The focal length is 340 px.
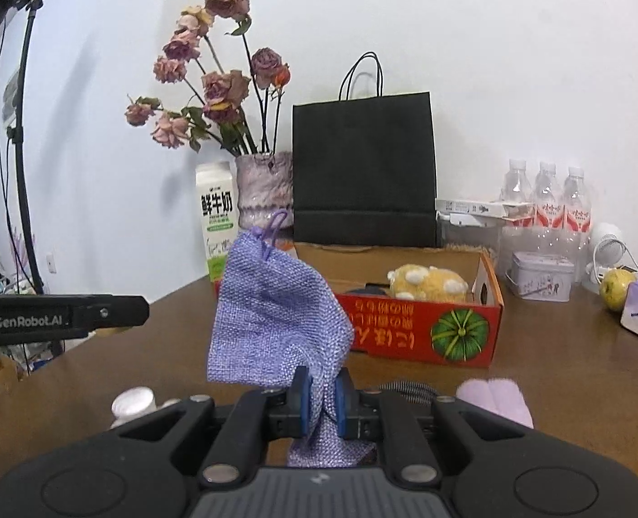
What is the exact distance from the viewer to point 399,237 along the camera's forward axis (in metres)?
0.546

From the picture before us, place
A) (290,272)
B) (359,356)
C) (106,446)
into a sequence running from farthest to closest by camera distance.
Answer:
(359,356), (290,272), (106,446)

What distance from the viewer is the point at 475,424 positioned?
71 millimetres

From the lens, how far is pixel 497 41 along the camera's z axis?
1.596ft

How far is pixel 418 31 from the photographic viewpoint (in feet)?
1.770

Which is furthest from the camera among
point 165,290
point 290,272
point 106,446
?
point 165,290

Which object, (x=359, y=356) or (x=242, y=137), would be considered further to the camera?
(x=242, y=137)

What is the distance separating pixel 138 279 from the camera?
0.991 meters

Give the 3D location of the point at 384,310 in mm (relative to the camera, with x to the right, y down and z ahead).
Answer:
(64, 50, 324)

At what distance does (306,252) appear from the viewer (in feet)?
1.949

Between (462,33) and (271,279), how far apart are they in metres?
0.652

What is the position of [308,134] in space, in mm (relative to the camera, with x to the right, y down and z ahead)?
(-19, -224, 573)

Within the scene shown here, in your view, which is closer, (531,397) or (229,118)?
(531,397)

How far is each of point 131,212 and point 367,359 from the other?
0.907 meters

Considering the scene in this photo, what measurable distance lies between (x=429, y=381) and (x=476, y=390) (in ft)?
0.283

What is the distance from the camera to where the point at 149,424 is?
2.69 inches

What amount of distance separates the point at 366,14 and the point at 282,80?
1.034ft

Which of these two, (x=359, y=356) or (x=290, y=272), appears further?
(x=359, y=356)

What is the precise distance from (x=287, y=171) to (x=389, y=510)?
24.13 inches

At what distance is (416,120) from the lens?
48.6 cm

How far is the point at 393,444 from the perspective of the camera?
0.063 meters

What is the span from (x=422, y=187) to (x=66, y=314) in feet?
1.643

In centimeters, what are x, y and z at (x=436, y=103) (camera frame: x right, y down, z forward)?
(22.2, -30.5, 57.3)
